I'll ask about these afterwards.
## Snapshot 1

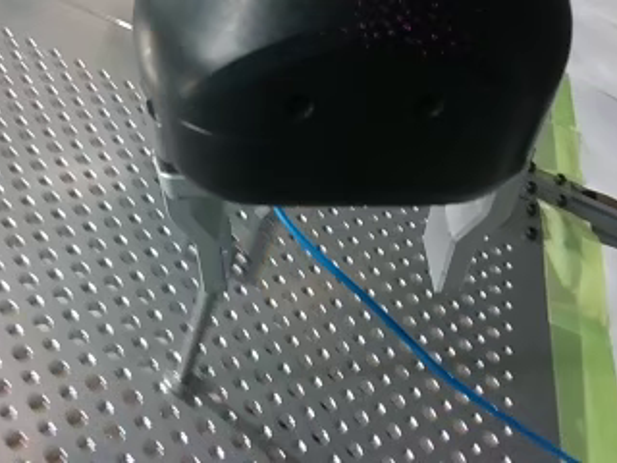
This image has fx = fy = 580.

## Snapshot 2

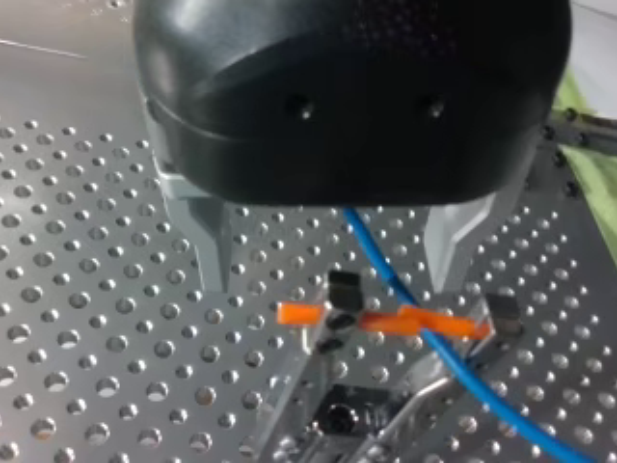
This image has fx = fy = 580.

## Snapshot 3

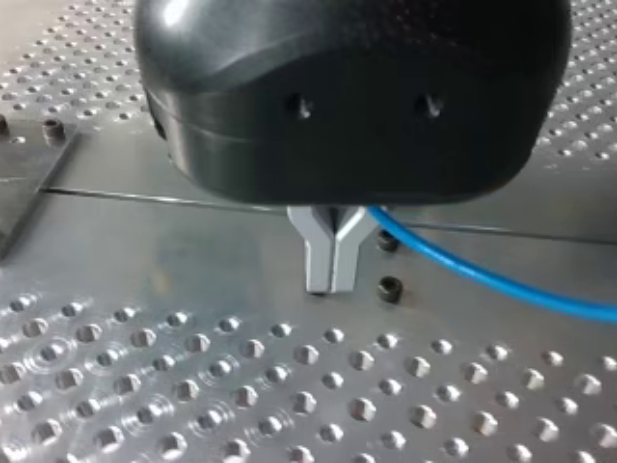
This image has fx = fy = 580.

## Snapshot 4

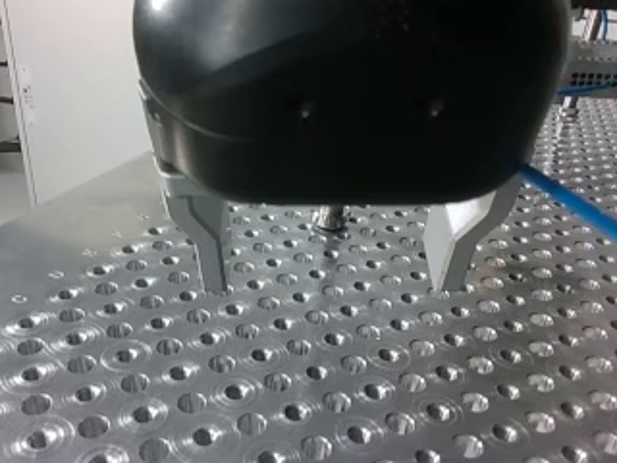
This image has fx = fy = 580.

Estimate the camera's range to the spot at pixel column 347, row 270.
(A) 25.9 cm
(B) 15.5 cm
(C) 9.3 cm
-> A
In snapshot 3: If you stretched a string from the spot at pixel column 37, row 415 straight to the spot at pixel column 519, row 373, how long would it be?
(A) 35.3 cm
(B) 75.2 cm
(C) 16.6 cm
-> C
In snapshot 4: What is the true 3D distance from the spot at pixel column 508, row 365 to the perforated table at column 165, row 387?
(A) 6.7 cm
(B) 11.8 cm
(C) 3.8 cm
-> B
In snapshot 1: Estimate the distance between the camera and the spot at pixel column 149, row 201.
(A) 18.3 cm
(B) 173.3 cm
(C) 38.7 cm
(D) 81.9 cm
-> C
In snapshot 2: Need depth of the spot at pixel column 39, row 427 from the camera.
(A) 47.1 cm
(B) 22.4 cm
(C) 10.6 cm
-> B
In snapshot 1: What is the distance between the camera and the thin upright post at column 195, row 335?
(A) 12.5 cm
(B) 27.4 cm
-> B
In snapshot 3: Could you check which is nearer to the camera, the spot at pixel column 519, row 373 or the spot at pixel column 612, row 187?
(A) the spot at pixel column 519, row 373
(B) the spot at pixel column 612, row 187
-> A
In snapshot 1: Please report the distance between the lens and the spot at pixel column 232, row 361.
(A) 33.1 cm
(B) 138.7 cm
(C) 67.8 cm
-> A
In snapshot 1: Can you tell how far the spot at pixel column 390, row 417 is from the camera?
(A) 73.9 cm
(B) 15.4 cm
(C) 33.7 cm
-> C
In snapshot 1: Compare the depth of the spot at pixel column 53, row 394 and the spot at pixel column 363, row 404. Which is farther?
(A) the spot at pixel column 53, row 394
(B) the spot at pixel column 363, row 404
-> B
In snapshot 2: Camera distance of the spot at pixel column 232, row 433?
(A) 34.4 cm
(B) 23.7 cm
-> B
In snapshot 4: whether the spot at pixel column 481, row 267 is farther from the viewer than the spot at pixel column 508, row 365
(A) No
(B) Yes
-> B
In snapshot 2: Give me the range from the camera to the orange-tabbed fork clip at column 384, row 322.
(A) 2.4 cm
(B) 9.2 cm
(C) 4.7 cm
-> B
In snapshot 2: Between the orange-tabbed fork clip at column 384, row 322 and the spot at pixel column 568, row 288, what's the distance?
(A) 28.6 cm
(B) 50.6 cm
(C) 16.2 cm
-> A
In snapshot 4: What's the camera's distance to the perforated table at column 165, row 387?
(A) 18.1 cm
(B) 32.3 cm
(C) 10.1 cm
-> A
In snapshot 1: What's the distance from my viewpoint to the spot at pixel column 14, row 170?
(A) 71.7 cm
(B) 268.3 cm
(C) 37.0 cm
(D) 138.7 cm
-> C
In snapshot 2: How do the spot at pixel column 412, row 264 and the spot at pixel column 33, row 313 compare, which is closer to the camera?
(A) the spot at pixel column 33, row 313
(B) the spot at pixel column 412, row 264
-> A
